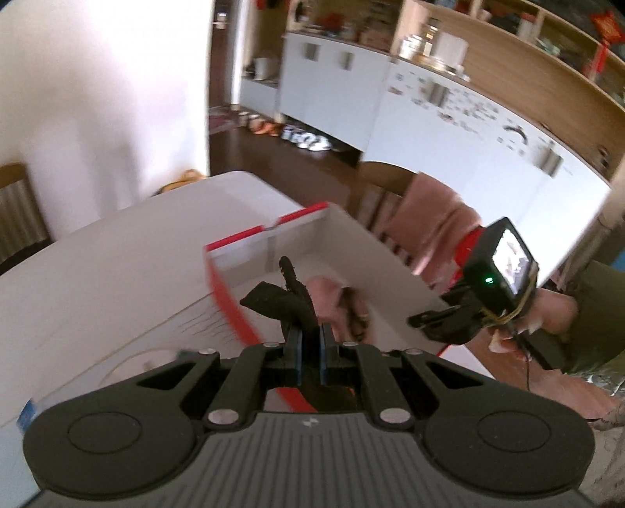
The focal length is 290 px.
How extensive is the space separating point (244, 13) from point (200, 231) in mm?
2781

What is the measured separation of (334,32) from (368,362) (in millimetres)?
2664

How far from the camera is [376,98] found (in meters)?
1.776

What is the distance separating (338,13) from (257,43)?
2.993 ft

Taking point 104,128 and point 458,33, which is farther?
point 458,33

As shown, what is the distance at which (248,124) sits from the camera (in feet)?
8.224

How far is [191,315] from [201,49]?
115.0 centimetres

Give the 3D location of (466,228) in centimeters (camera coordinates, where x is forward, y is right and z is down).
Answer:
(64.3, 37.8, -7.8)

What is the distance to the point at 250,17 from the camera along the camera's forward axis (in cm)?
205.8

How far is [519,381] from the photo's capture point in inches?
46.24

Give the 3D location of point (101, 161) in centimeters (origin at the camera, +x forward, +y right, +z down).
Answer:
(91.7, -85.8, -40.5)

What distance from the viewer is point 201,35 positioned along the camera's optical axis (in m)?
0.887

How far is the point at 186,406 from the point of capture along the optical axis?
0.063 meters

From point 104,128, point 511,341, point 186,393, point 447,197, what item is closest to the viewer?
point 186,393

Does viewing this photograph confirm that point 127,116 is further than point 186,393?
Yes

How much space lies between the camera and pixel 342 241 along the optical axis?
458 mm

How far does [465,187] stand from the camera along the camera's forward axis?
166.6cm

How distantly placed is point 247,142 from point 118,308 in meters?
2.267

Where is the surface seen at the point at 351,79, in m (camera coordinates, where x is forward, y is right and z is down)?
(1.822, 0.286, -1.309)

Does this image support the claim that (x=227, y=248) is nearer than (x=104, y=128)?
Yes

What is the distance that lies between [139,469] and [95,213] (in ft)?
4.496

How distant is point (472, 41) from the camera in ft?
4.342

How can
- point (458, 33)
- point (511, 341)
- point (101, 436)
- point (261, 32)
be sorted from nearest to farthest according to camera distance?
point (101, 436)
point (511, 341)
point (458, 33)
point (261, 32)
